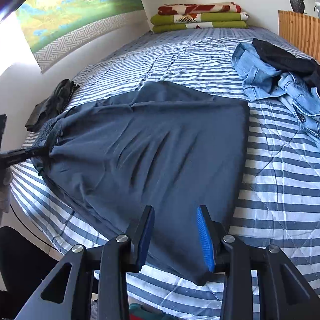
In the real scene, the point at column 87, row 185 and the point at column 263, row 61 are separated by 17.2 inches, point to point.
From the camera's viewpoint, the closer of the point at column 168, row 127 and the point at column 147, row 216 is the point at column 147, row 216.
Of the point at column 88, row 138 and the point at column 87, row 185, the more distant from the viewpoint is the point at column 88, row 138.
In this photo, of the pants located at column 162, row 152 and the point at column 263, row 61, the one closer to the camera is the pants located at column 162, row 152.
